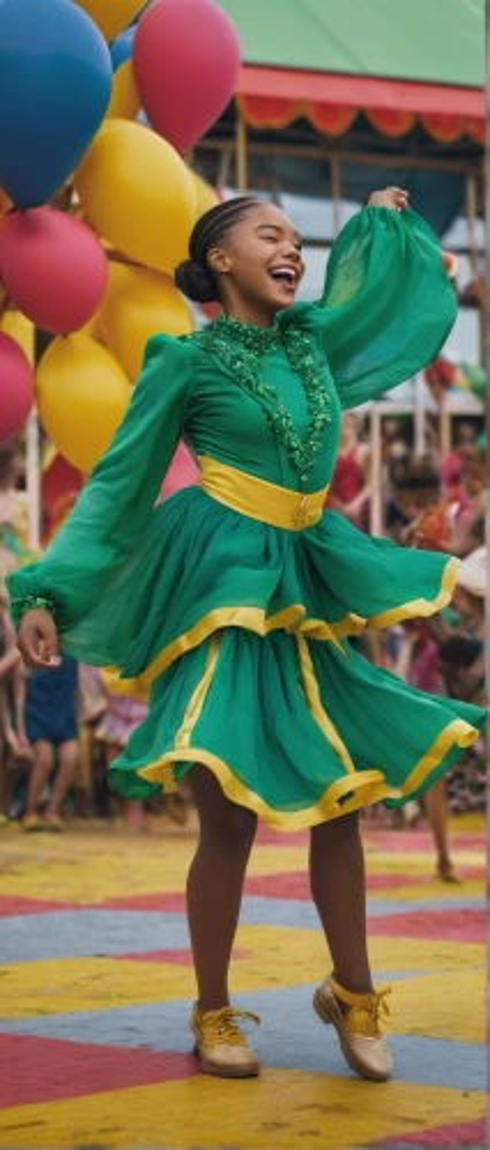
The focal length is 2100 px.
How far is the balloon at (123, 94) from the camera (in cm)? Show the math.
Edge pixels: (130, 60), (119, 119)
Real size ~ 19.8 cm
Size in the image = sqrt((130 - 119)**2 + (119 - 60)**2) = 60 px
Distance from the camera = focal length * real size / size in the image = 2100 * 19.8 / 60 = 693.0 cm
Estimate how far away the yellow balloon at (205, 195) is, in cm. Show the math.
Edge pixels: (194, 172), (198, 218)
Real size ~ 15.4 cm
Size in the image = sqrt((198 - 194)**2 + (218 - 172)**2) = 46 px
Distance from the camera = focal length * real size / size in the image = 2100 * 15.4 / 46 = 703.0 cm
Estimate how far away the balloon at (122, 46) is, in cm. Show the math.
Edge pixels: (134, 25), (113, 72)
Real size ~ 17.3 cm
Size in the image = sqrt((134 - 113)**2 + (72 - 25)**2) = 51 px
Distance from the camera = focal length * real size / size in the image = 2100 * 17.3 / 51 = 712.4 cm
